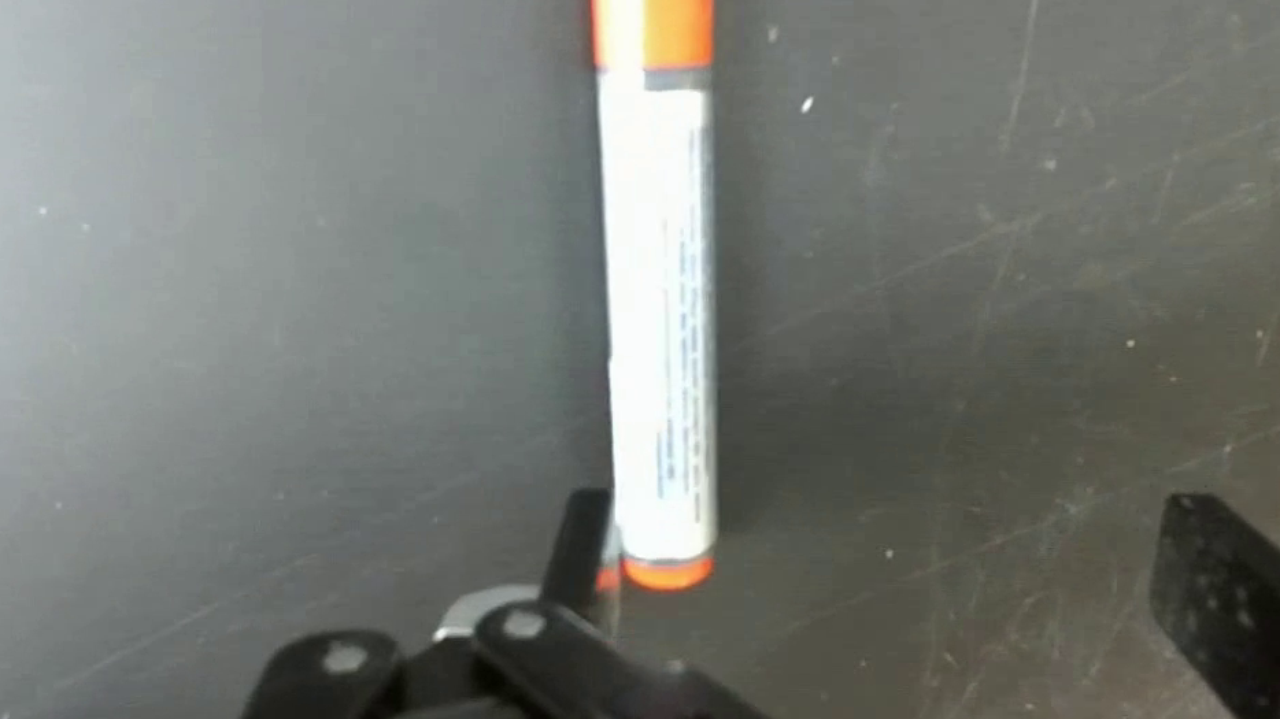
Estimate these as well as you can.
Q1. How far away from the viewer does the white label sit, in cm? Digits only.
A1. 16.7

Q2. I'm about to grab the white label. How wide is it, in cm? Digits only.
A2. 1.7

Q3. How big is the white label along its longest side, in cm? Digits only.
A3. 8.1

